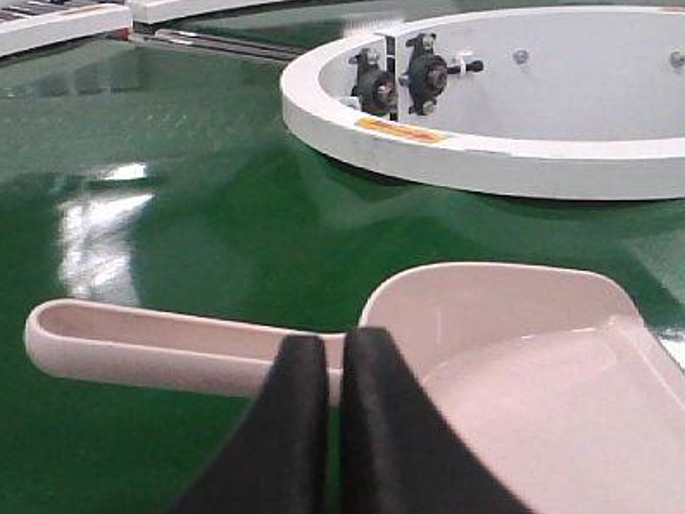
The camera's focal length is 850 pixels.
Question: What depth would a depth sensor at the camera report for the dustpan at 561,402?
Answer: 15.7 inches.

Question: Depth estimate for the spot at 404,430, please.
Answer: 3.8 inches.

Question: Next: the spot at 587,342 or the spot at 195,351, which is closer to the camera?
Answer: The spot at 195,351.

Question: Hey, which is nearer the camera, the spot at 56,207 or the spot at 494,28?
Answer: The spot at 56,207.

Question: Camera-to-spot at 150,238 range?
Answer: 23.6 inches.

